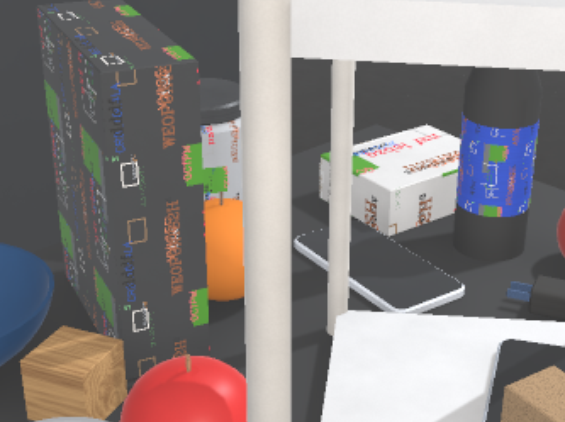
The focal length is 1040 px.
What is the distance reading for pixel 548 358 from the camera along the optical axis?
660 mm

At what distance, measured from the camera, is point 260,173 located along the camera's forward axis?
30.4 centimetres

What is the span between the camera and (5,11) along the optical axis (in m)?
0.96

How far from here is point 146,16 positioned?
3.511 feet

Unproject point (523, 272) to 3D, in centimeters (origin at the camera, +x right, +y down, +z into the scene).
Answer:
(19.1, 4.9, 81.6)

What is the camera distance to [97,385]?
63.6cm

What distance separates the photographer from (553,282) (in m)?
0.76

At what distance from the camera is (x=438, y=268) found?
2.696 ft

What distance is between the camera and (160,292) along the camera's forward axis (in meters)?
0.67

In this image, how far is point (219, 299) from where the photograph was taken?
29.98 inches
